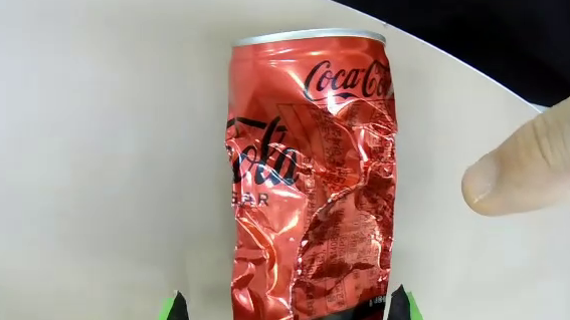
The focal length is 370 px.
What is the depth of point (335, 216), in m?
0.11
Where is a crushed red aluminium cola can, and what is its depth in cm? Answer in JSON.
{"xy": [311, 130], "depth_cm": 10.4}
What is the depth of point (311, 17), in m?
0.13
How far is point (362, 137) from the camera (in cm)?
10.4
